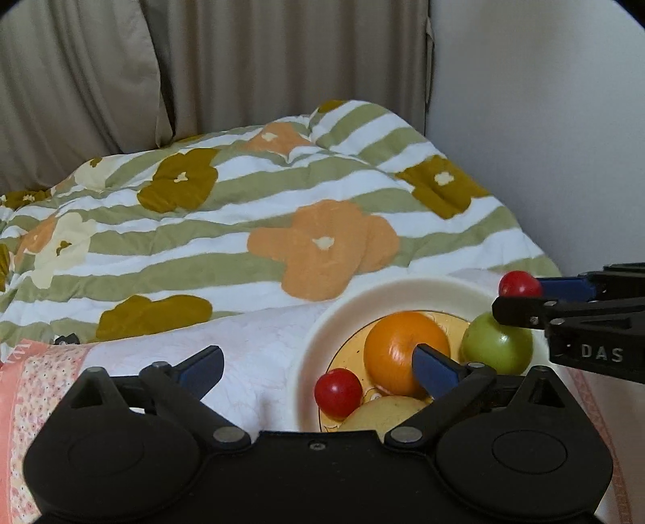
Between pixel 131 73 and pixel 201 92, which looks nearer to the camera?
pixel 131 73

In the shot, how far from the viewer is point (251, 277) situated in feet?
1.680

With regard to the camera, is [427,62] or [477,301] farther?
[427,62]

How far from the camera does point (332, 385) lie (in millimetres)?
175

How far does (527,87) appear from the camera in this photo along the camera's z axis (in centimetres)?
55.3

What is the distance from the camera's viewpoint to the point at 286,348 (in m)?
0.233

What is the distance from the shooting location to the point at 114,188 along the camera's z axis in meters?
0.775

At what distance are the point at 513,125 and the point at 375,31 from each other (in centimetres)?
63.2

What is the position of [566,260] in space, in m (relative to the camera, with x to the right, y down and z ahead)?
(0.681, -0.056, 0.618)

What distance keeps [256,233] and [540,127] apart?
799mm

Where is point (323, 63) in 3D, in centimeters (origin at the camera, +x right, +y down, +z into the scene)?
(2.2, -82.4, 92.3)

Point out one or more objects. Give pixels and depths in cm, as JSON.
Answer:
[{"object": "pale wall", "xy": [544, 120], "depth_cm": 55.0}]

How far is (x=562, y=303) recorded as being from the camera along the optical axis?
0.376 ft

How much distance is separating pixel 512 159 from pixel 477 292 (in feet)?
2.579

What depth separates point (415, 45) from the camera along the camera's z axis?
0.851 metres

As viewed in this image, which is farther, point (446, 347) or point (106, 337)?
point (106, 337)

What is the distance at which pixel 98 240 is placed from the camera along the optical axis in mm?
587

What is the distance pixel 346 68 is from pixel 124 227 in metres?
0.968
